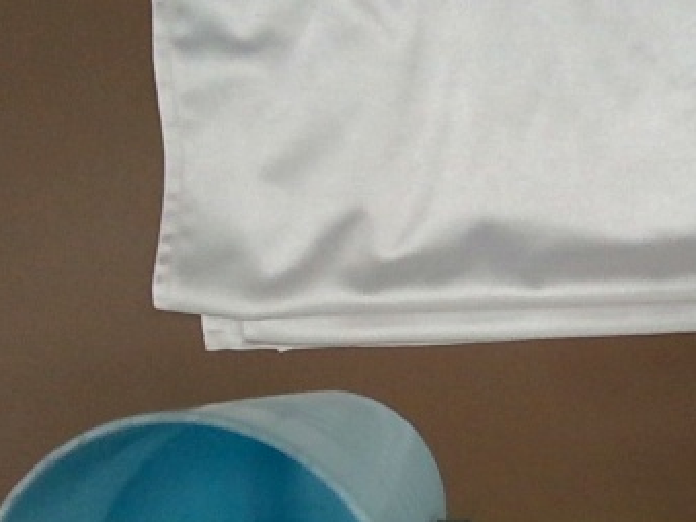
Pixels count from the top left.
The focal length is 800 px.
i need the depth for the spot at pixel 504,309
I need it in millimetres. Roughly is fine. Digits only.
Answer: 438
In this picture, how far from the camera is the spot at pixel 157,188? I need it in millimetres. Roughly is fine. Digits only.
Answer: 492
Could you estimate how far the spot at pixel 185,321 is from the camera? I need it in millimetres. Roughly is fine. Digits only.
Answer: 496
